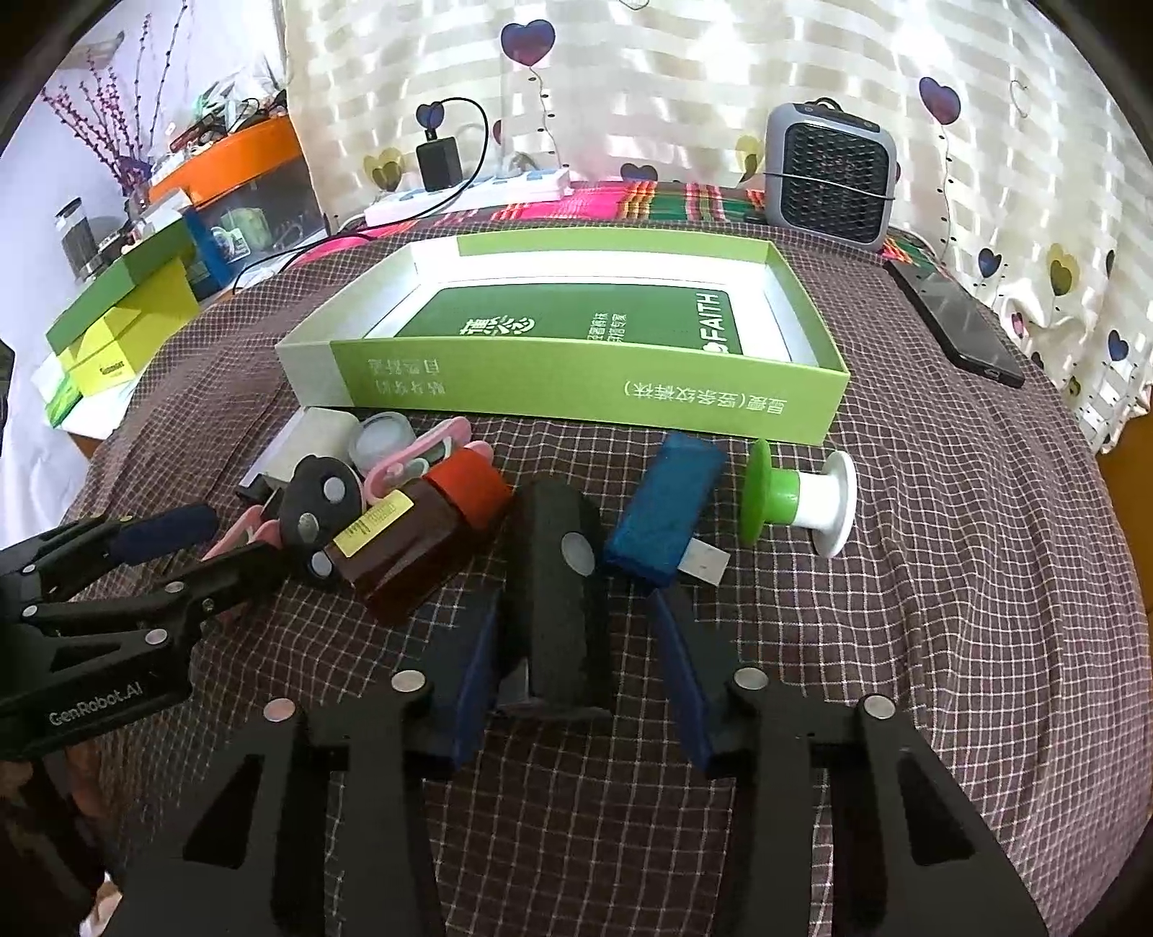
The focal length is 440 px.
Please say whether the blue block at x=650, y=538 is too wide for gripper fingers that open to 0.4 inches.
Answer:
yes
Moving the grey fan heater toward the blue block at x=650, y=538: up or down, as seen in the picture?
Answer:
down
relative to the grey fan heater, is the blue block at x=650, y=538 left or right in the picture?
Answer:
left
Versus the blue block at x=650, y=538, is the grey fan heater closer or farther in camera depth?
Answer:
farther
